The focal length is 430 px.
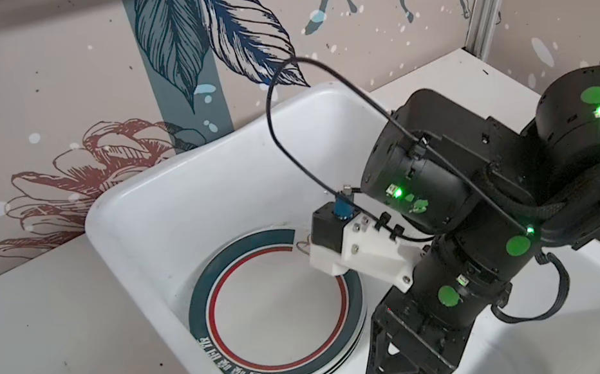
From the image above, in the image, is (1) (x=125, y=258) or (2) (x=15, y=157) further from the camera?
(2) (x=15, y=157)

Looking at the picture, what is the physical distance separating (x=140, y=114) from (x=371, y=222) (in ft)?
1.206

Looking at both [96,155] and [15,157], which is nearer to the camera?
[15,157]

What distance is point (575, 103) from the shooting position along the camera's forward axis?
8.43 inches

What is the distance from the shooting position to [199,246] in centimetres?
52.0

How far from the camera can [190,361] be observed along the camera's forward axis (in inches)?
12.54

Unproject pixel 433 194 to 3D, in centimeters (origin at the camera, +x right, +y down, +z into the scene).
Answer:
(8.1, 0.4, 24.8)

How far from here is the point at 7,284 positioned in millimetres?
558

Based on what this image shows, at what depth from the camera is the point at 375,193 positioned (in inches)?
10.34

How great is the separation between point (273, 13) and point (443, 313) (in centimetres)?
46.6

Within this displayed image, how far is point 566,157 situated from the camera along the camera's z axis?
7.92 inches

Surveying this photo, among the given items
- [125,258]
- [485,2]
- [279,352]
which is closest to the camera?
[125,258]

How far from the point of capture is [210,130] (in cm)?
65.8

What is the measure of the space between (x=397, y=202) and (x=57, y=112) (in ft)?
1.385

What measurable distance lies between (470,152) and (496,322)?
0.313 m

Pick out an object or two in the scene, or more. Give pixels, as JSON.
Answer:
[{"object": "red ring", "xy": [275, 308]}]

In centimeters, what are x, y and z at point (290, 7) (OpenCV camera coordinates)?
(-0.5, -23.3, 63.2)

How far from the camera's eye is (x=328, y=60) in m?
0.718
